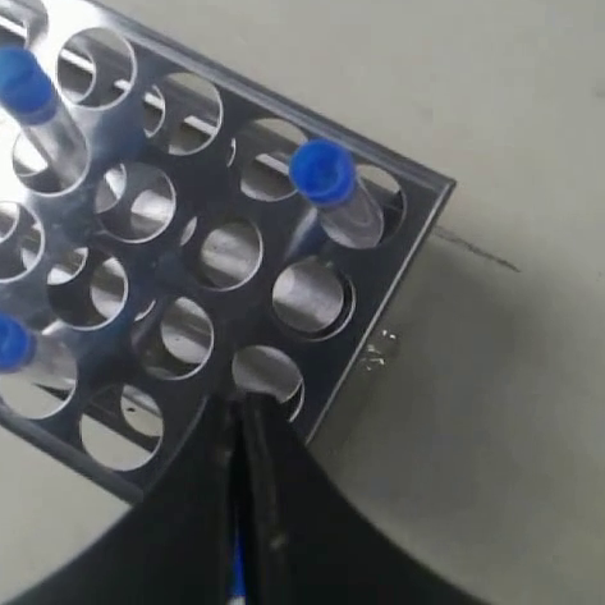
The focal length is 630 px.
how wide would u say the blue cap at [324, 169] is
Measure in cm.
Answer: 1.3 cm
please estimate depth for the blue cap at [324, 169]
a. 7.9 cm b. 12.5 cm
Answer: b. 12.5 cm
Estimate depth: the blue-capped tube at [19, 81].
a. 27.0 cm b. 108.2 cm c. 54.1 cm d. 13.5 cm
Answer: d. 13.5 cm
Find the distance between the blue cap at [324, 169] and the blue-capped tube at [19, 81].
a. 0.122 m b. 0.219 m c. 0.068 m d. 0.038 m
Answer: c. 0.068 m
